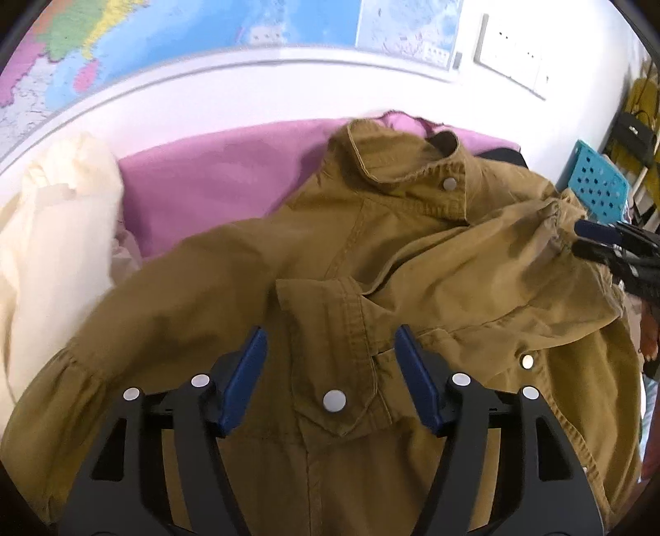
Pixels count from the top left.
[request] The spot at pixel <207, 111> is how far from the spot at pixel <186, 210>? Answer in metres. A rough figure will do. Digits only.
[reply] 0.10
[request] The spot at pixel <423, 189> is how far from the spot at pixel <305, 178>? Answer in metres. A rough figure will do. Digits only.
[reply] 0.11
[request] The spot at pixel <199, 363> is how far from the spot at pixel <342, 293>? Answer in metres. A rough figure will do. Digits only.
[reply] 0.09
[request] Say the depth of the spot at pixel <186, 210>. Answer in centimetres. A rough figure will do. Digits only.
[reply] 23
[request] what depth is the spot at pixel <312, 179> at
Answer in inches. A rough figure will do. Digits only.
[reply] 9
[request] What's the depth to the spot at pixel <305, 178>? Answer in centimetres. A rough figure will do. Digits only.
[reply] 24
